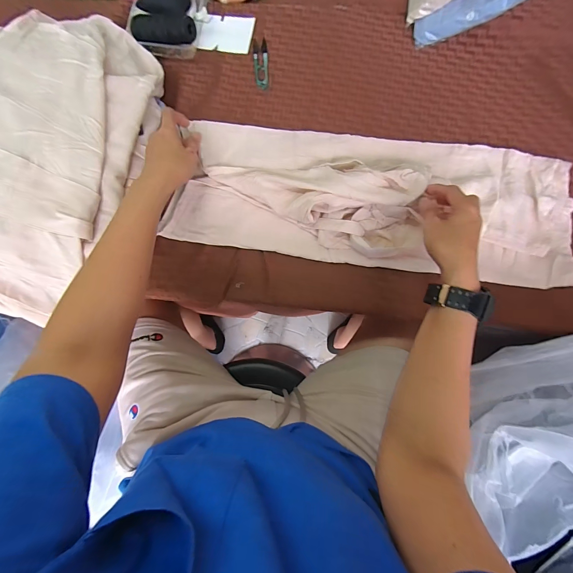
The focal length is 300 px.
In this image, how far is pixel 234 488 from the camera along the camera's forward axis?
26.5 centimetres

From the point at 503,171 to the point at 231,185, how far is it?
0.43m

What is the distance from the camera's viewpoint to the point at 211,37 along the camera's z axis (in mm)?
543

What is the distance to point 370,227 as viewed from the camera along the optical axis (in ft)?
1.52

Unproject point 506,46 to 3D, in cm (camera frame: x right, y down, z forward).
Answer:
(38.1, -41.4, 52.4)

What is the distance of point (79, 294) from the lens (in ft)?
1.02

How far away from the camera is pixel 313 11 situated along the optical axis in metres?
0.55

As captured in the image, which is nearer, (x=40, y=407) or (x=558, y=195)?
(x=40, y=407)

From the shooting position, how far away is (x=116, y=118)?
435 mm

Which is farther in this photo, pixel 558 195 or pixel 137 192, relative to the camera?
pixel 558 195

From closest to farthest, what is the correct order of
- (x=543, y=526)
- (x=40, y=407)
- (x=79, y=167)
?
(x=40, y=407) → (x=543, y=526) → (x=79, y=167)

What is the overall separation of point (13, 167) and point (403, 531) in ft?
1.95

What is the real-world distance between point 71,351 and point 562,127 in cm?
75.7

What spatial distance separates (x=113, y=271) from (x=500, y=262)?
528mm

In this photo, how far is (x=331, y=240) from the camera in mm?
463

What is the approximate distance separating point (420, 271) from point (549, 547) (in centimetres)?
32.2

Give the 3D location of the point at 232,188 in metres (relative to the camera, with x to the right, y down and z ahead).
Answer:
(-0.084, -0.154, 0.477)

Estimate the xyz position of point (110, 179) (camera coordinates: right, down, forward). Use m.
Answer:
(-0.246, -0.150, 0.424)

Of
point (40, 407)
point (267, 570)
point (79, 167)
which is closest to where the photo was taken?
point (267, 570)

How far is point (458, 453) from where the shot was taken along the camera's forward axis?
12.19 inches

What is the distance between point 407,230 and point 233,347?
2.549ft

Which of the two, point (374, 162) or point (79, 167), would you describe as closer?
point (79, 167)

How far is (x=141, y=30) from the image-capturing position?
509 millimetres
